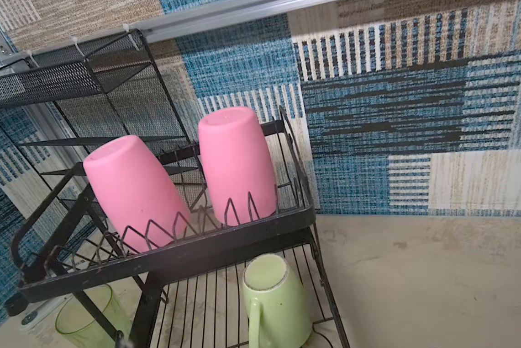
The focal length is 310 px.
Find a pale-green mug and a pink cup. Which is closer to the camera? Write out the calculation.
Pale-green mug: at (276, 299), depth ≈ 36.4 cm
Pink cup: at (236, 158), depth ≈ 30.3 cm
Comparison: 30.3 < 36.4
Closer to the camera: pink cup
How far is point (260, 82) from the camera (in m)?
0.556
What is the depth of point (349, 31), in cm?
46.6
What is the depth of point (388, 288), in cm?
47.3
